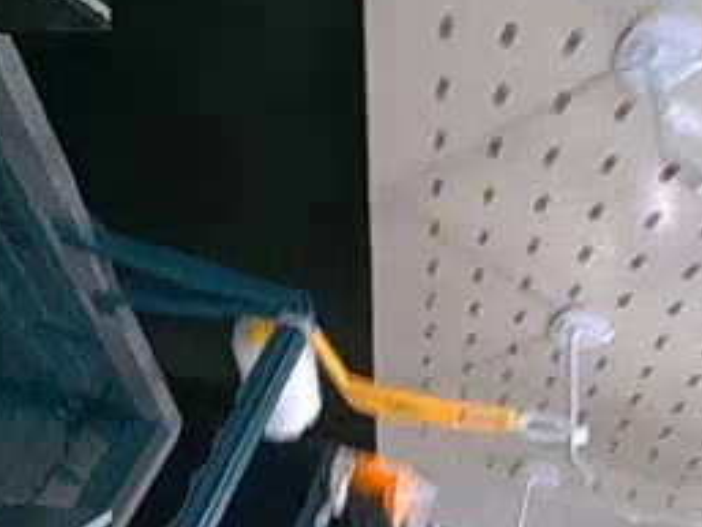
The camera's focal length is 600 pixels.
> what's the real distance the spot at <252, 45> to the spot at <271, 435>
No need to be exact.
23 cm
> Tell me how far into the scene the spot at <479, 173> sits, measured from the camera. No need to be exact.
31 cm
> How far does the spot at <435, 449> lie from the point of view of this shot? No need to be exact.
49 cm
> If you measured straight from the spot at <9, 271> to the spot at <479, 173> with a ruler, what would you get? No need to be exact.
25 cm
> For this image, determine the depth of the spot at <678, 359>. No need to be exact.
35 cm
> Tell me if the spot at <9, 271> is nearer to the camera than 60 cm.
yes
